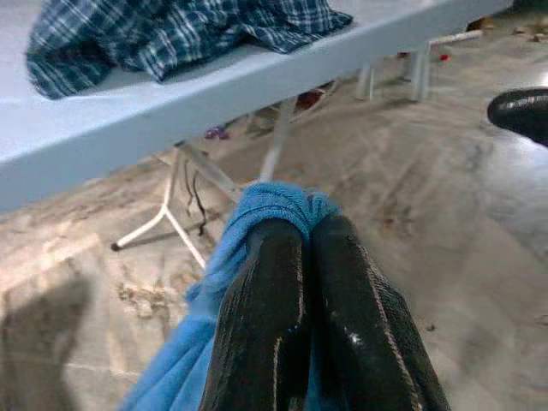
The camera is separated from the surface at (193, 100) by 12.4 in.
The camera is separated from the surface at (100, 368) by 34.5 in.
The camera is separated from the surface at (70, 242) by 46.4 in.
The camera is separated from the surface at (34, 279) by 42.3 in.
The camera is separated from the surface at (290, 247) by 2.9 in.
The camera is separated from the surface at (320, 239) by 3.2 in.
